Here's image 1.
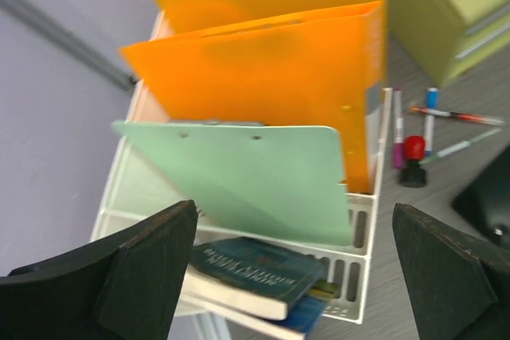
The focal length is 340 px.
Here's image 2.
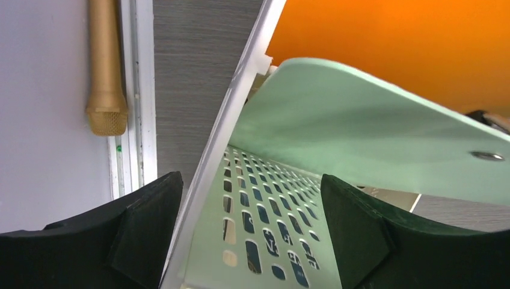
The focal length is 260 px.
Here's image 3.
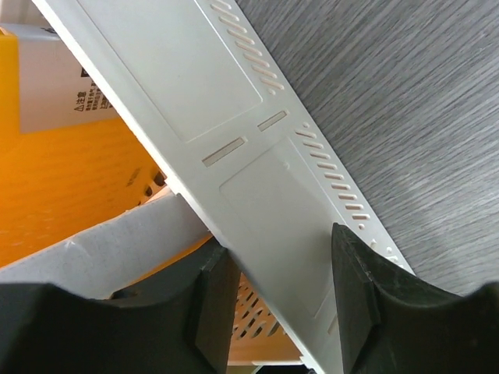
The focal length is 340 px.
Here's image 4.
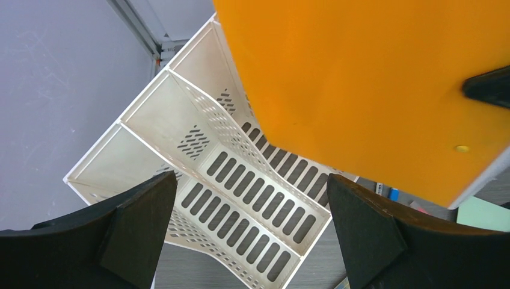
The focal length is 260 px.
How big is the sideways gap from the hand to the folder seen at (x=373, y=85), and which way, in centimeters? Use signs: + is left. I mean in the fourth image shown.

-10

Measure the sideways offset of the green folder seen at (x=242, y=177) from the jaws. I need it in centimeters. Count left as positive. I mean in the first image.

6

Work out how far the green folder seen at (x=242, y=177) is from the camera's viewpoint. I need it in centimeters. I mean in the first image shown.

37

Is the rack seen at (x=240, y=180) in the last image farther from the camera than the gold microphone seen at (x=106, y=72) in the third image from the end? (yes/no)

Yes

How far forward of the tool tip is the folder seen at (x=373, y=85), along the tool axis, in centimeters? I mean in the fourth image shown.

8

